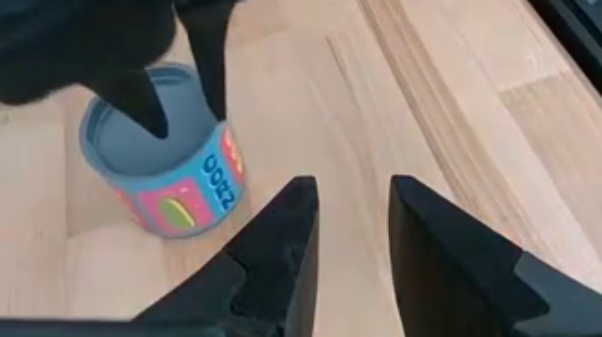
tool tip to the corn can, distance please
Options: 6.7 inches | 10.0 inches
6.7 inches
